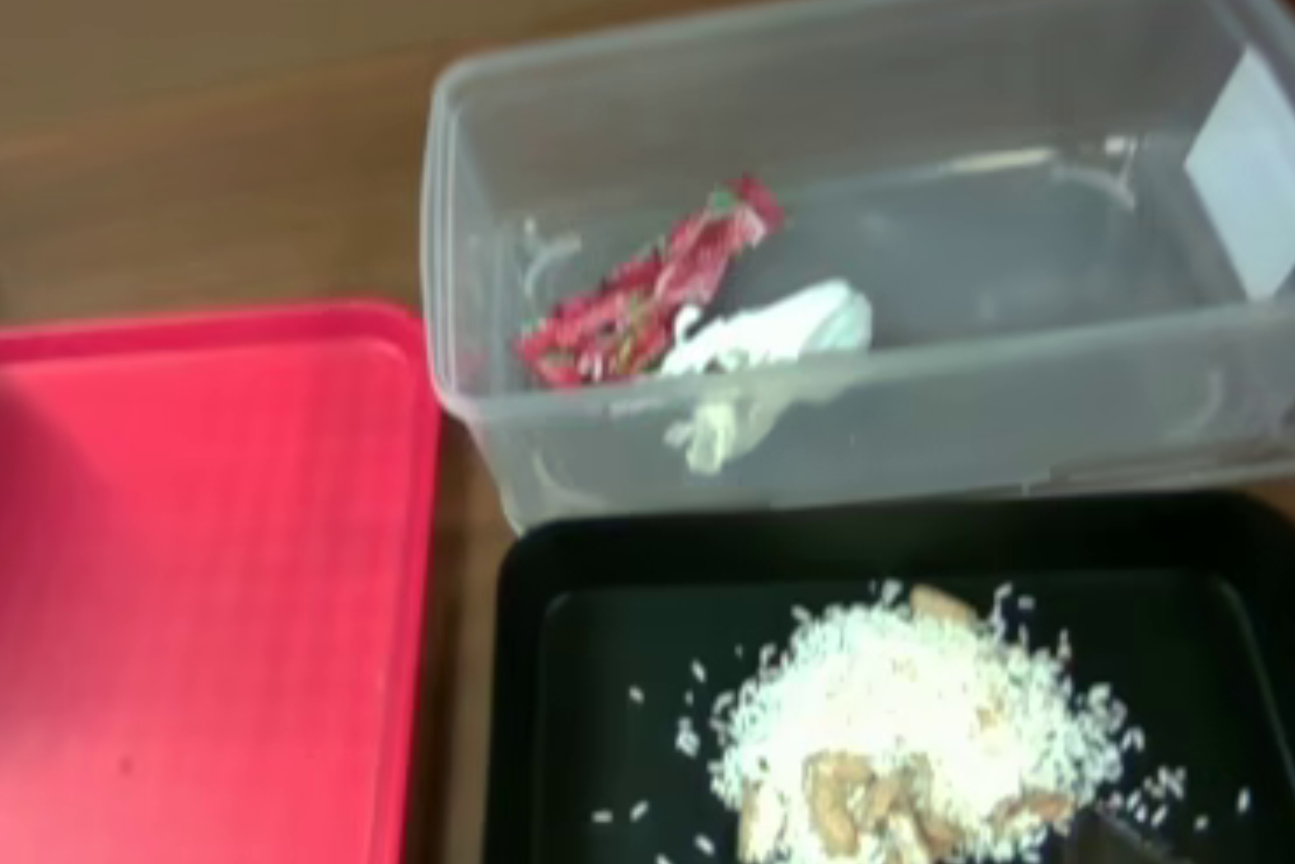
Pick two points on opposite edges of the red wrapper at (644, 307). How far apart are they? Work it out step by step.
Real size ≈ 13.4 cm
Edge pixels: (542, 380), (780, 213)
Size in the image = √((780 - 542)² + (380 - 213)²) = 291 px
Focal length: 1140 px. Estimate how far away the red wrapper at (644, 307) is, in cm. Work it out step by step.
Distance from the camera = focal length × real size / size in the image = 1140 × 13.4 / 291 = 52.5 cm
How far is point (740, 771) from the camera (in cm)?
39.4
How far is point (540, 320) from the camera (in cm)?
51.1
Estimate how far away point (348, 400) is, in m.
0.518
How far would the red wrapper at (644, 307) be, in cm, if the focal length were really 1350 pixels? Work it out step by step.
Distance from the camera = focal length × real size / size in the image = 1350 × 13.4 / 291 = 62.2 cm
